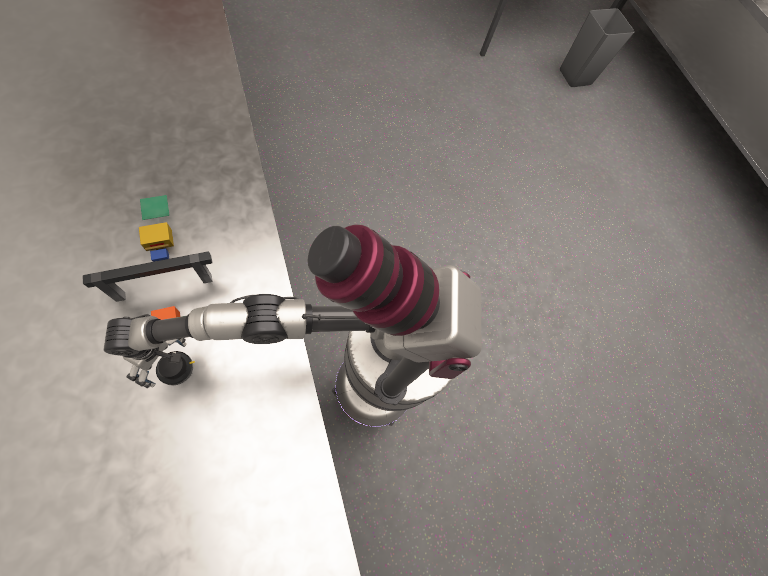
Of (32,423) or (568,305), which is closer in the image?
(32,423)

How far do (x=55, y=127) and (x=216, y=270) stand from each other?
86.6cm

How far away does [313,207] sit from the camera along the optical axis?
2.600 metres

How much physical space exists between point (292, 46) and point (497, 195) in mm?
1947

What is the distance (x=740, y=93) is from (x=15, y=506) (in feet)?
15.391

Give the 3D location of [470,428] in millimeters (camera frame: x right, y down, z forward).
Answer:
(470, 763, 2205)

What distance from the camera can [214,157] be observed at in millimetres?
1580

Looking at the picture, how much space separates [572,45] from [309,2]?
2.168m

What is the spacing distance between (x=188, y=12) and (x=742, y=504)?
3.815 metres

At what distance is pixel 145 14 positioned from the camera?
1817 millimetres

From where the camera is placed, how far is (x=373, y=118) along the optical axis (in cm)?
295.9

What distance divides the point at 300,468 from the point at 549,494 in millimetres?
1551

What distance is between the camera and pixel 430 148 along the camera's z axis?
292.6cm

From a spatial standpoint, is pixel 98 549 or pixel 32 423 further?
pixel 32 423

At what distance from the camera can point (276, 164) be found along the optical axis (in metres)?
2.687

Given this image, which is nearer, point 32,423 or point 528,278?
point 32,423

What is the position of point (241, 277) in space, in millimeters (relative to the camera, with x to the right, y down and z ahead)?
(-494, -36, 1407)

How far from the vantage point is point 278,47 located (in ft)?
10.169

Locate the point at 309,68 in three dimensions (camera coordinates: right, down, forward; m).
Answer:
(-0.562, -1.655, 3.061)

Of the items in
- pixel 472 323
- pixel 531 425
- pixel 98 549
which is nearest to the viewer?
pixel 472 323

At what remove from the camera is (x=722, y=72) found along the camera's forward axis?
3.168 metres

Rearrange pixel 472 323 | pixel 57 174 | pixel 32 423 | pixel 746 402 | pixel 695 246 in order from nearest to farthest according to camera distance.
pixel 472 323 < pixel 32 423 < pixel 57 174 < pixel 746 402 < pixel 695 246

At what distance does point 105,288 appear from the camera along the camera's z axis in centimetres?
122.1
